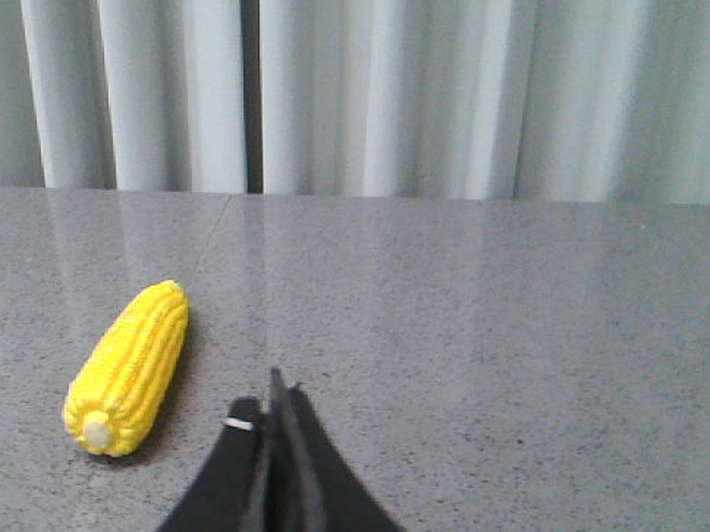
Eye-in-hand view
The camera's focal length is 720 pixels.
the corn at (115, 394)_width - 4.9 cm
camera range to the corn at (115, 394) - 38.7 cm
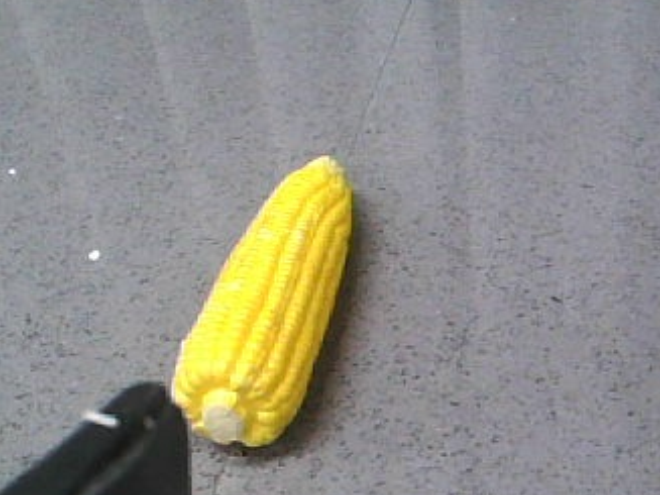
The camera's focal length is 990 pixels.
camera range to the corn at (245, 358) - 36.2 cm
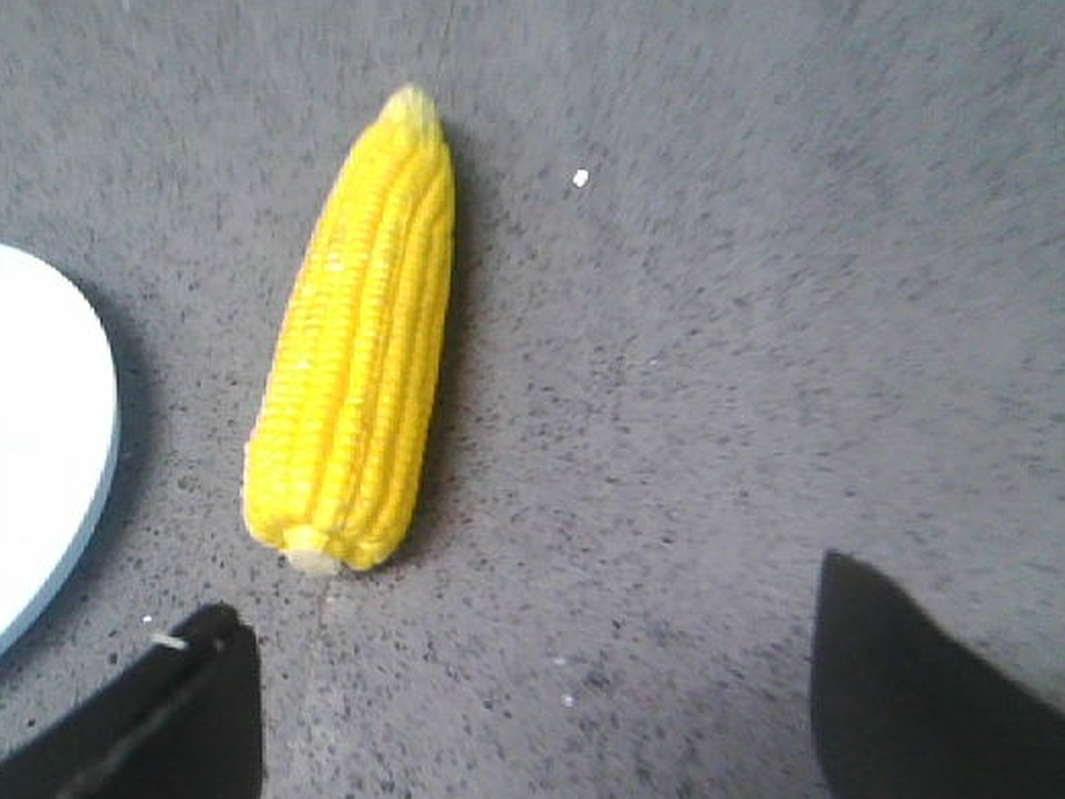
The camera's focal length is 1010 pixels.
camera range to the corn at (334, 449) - 27.9 cm
